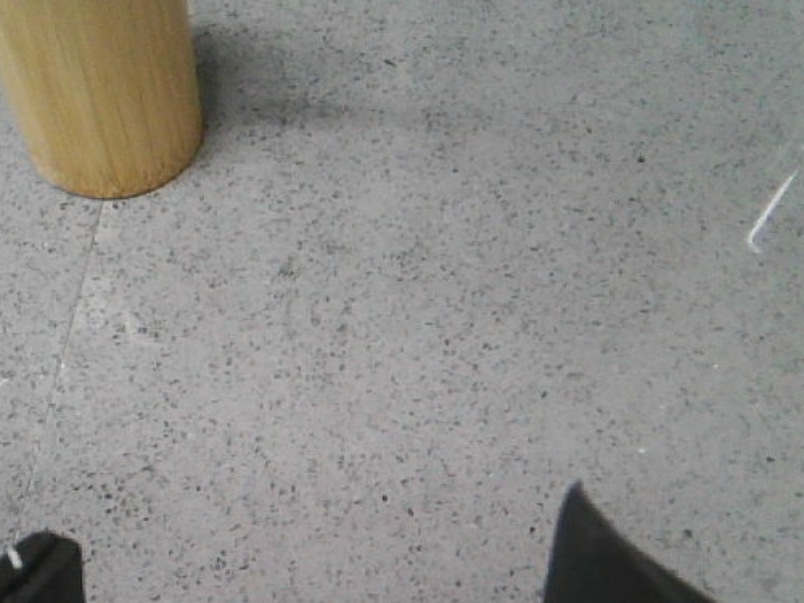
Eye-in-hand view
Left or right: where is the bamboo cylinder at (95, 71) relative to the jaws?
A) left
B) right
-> A
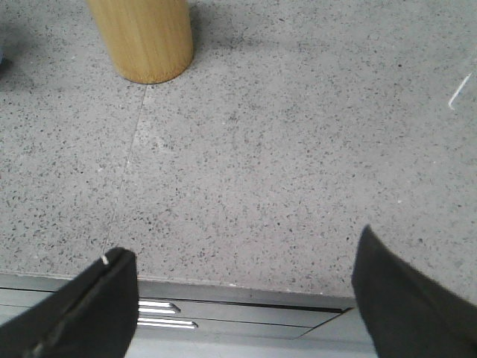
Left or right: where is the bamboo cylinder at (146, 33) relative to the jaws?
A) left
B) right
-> A
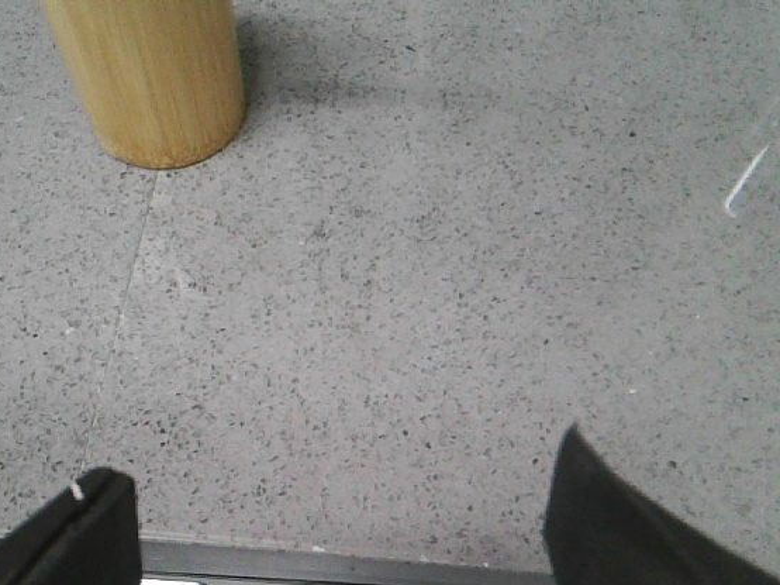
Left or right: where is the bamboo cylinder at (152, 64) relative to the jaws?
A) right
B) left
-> B
